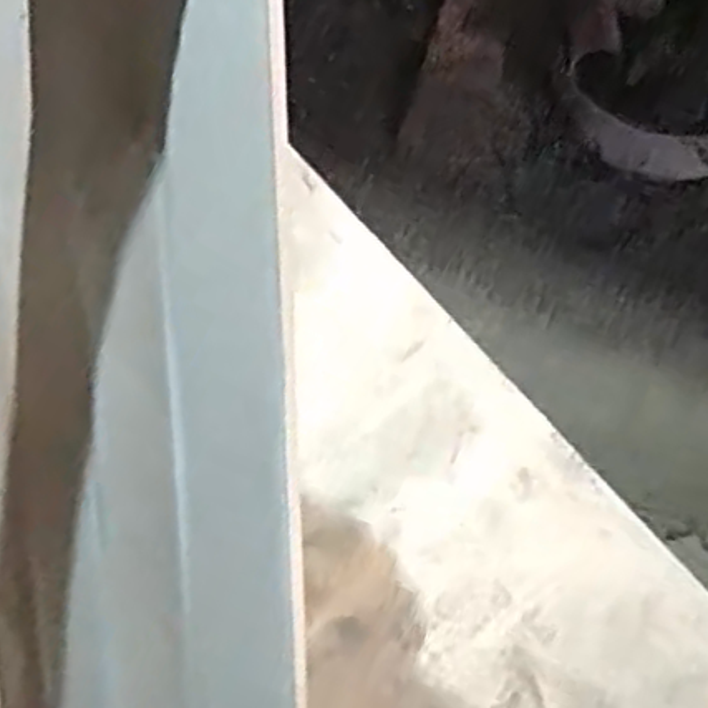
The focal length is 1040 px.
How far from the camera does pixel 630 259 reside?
1188 millimetres

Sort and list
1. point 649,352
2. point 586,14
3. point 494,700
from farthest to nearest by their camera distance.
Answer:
point 649,352, point 586,14, point 494,700

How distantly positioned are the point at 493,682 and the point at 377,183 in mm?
705

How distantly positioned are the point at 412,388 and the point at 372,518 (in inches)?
3.97

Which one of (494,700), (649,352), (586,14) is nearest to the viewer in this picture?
(494,700)

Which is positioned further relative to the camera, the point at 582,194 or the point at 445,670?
the point at 582,194

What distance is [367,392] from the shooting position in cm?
78.4

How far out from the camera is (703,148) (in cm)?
113.2

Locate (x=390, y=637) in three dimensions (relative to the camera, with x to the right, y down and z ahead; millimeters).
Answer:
(27, 203, 751)

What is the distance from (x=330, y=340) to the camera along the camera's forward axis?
789 mm

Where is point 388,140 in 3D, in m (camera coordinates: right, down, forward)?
(0.044, -0.267, 1.287)

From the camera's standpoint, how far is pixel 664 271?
1171 millimetres

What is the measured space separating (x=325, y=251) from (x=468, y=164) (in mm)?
508

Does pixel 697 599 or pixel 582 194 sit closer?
pixel 697 599

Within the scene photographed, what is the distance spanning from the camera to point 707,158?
1130 mm

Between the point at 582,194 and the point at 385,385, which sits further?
the point at 582,194

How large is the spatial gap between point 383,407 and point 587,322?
50.0 cm

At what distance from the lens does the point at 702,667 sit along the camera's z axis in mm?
730

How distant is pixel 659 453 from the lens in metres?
1.113

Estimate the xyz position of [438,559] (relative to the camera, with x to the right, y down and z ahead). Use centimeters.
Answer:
(6.3, 15.1, 76.1)

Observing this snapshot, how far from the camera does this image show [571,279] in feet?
3.988

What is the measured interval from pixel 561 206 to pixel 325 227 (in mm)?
504

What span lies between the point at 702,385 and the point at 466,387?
1.552 feet
